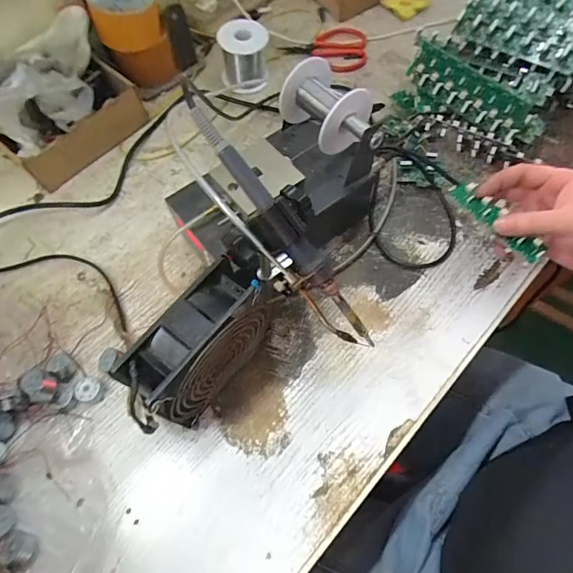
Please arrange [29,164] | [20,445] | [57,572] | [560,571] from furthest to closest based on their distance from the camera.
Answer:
1. [29,164]
2. [20,445]
3. [57,572]
4. [560,571]

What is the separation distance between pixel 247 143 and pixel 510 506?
492 mm

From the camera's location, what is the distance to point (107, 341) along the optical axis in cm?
41.7

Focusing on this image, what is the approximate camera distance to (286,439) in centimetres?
37.2

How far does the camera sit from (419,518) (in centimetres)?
44.1

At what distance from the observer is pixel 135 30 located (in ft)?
1.620

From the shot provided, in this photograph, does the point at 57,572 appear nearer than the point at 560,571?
No

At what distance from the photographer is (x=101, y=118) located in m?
0.483

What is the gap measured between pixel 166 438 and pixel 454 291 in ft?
1.041

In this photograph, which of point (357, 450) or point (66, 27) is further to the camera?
point (66, 27)

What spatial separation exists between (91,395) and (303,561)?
0.234m

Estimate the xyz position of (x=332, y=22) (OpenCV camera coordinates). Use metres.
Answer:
(0.068, -0.394, 0.618)

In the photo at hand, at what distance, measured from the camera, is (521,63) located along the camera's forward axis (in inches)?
17.35

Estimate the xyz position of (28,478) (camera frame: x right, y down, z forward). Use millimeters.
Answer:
(-224, 167, 359)

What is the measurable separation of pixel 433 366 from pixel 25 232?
46.9cm

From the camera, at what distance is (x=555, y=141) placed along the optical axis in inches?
19.53

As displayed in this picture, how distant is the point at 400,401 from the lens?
38.3cm

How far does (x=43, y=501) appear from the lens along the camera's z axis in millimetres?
351

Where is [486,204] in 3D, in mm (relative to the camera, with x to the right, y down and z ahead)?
(188, -77, 389)

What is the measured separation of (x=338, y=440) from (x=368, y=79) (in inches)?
18.58

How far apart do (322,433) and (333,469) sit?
0.102 ft

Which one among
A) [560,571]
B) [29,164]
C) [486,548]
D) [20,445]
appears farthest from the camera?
[29,164]

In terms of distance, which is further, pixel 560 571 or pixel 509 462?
pixel 509 462
